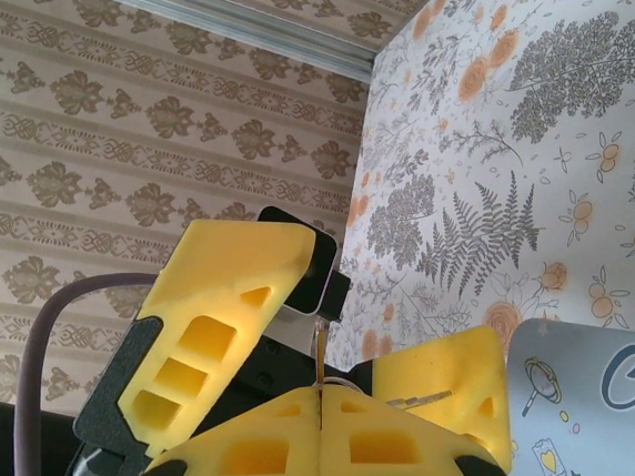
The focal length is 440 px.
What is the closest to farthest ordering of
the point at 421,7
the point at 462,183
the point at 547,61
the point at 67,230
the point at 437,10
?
the point at 547,61
the point at 462,183
the point at 437,10
the point at 421,7
the point at 67,230

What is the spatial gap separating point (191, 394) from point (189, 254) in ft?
0.107

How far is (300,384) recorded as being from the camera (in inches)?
6.55

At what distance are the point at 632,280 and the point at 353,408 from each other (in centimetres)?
21.8

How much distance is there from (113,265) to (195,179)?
0.181 meters

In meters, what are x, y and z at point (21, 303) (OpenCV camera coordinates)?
(-0.420, 0.093, 0.605)

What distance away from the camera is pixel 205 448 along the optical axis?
0.066m

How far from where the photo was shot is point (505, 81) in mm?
364

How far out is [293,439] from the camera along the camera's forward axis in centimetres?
6.9

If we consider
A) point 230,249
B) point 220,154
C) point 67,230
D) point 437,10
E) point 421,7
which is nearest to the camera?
point 230,249

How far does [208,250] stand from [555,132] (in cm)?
28.6

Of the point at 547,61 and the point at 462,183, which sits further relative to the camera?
the point at 462,183

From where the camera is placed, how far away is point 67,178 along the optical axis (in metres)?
0.631

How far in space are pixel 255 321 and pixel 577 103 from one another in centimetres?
28.9

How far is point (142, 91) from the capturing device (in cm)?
66.8

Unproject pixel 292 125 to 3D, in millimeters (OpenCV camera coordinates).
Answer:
(-43, -190, 738)

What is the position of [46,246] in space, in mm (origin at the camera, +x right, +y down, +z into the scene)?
(-393, 13, 618)

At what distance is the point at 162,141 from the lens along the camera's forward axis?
67.3cm

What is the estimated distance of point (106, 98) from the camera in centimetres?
65.2

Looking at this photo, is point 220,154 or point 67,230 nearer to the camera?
point 67,230

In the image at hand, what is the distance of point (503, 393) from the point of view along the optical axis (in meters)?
0.112

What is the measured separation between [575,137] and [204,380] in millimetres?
285

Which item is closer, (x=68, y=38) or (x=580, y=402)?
(x=580, y=402)
